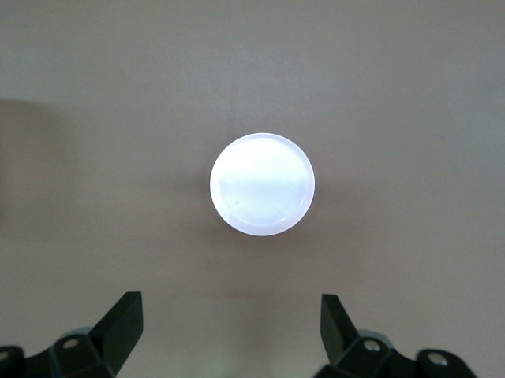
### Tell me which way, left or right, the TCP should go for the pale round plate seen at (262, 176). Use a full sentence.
For alignment with the pale round plate seen at (262, 176), the direction of travel is right.

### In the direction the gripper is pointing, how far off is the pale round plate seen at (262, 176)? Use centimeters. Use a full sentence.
The forward distance from the fingertips along the gripper's pointing direction to the pale round plate seen at (262, 176) is 39.7 cm.

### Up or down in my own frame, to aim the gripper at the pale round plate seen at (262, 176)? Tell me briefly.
Shift up.

